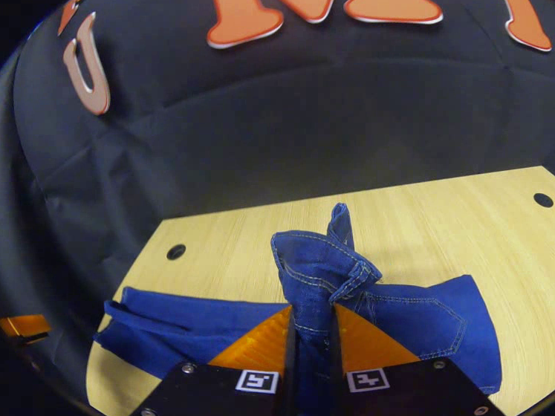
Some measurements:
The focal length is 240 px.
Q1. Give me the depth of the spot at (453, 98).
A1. 10.7 inches

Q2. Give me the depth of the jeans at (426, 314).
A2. 7.8 inches

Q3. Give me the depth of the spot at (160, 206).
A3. 21.6 inches

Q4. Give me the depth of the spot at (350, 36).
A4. 9.4 inches

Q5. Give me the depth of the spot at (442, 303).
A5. 7.9 inches

